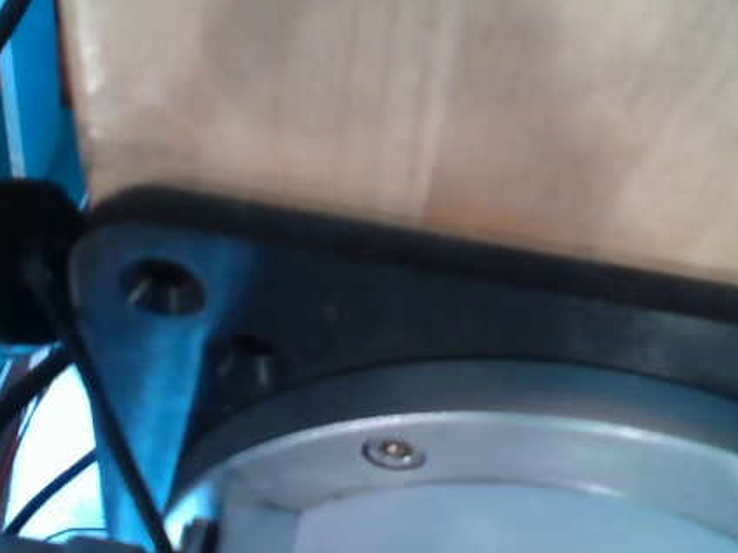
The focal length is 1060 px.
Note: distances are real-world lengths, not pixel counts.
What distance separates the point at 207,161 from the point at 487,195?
3.5cm

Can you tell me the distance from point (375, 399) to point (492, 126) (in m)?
0.042

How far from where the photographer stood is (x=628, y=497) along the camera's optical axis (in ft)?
0.477

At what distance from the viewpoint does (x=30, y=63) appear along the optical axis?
31.16 inches

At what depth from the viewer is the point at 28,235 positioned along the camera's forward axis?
14.7 centimetres

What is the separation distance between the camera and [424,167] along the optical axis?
127mm

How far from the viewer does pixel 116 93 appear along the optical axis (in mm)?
125

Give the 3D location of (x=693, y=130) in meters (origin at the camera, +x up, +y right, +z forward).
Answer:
(0.016, 0.036, 0.119)

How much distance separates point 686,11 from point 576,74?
13 millimetres

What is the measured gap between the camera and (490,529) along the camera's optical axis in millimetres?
145

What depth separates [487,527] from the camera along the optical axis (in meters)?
0.145

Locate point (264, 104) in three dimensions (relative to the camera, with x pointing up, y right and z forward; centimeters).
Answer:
(2.0, -1.2, 12.3)

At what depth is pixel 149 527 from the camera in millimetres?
143

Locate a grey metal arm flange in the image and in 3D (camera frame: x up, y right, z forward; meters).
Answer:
(523, 532), at (-0.034, 0.021, 0.144)

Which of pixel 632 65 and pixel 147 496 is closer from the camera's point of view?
pixel 632 65

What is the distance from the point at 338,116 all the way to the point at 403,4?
0.67 inches
